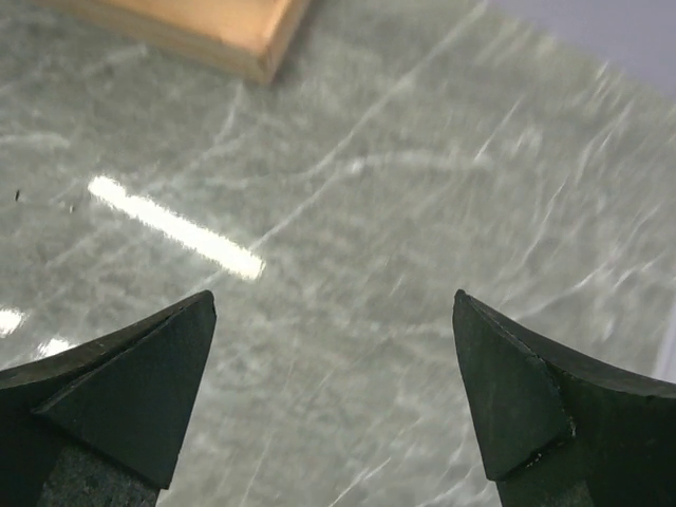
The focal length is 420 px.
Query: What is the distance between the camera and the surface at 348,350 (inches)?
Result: Roughly 15.6 inches
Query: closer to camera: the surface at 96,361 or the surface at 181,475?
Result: The surface at 96,361
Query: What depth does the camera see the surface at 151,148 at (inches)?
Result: Roughly 16.7 inches
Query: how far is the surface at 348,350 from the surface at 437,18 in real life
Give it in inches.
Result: Roughly 15.7 inches
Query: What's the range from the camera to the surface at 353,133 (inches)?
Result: Roughly 17.6 inches
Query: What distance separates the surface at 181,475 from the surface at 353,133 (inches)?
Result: Roughly 14.5 inches
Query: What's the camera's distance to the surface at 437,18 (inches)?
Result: Roughly 19.4 inches
